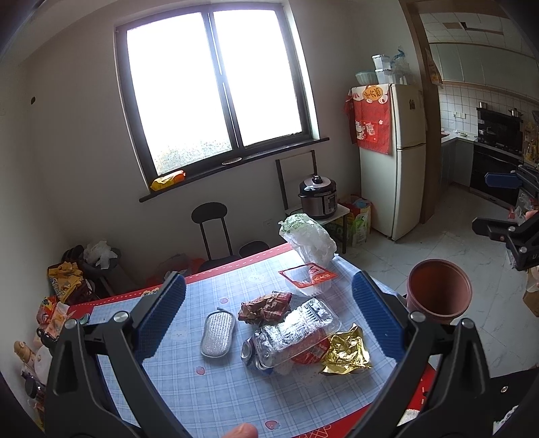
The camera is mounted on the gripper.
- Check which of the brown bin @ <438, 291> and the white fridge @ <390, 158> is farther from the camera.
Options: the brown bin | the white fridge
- the white fridge
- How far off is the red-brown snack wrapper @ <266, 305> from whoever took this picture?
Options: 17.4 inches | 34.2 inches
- 17.4 inches
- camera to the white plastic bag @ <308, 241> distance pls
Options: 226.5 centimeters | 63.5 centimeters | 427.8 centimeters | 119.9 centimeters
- 63.5 centimeters
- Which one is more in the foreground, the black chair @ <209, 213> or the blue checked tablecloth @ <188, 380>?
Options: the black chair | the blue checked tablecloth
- the blue checked tablecloth
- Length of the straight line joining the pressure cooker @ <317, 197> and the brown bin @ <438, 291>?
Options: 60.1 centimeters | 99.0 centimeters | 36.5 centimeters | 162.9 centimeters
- 99.0 centimeters
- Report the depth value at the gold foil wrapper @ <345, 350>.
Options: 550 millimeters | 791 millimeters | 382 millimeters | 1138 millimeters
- 382 millimeters
